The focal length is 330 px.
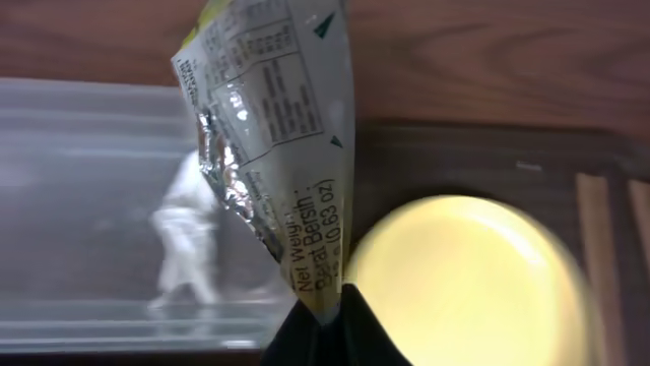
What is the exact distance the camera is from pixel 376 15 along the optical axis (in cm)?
31.2

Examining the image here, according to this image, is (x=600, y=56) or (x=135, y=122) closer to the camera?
(x=135, y=122)

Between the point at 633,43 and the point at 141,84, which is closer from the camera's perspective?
the point at 141,84

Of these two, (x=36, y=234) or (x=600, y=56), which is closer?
(x=36, y=234)

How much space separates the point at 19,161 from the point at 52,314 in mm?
121

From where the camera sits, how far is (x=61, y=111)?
0.875 ft

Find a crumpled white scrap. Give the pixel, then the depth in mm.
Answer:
[183,239], 249 mm

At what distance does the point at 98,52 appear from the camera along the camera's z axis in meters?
0.287

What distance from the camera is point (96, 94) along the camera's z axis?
27.5cm

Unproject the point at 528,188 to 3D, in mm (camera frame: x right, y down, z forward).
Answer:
(171, 4, 279)

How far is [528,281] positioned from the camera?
0.852 feet

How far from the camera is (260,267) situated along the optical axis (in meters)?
0.246

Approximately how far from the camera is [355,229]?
264mm

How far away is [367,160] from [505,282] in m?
0.146

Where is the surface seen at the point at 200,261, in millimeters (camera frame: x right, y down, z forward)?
(-95, 58, 245)

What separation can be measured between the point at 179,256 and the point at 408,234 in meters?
0.173

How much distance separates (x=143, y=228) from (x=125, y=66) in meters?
0.145

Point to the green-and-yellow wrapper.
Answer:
(274,142)

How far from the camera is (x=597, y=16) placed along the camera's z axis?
0.328 m
